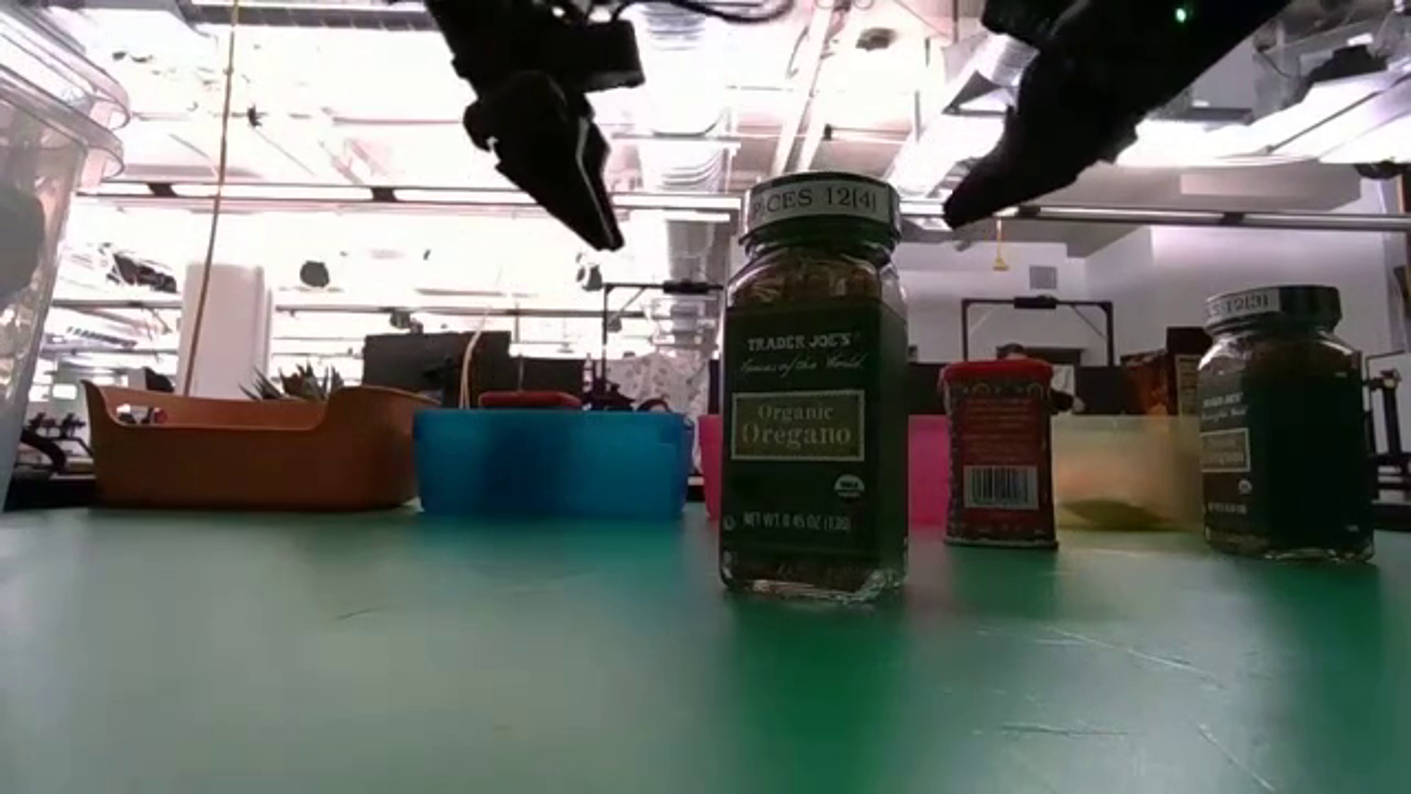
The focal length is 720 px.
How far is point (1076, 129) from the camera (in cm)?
33.9
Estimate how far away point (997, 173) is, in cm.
37.0
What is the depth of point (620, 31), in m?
0.444
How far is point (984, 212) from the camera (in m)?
0.417
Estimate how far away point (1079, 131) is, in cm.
33.9
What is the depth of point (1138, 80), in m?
0.293
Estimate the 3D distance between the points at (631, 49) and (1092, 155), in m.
0.273
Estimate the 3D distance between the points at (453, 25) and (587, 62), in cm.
8.5
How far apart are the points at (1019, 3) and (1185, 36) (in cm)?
7.8
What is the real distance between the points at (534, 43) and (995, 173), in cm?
28.5
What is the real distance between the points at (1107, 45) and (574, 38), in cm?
29.9
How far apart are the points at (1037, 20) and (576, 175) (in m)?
0.267
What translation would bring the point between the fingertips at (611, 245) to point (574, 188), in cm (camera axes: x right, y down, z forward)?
-1.7, -2.5, -4.8
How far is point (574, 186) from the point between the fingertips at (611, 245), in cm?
5.8
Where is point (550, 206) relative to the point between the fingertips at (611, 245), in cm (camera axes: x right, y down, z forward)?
-3.2, -1.5, -4.7
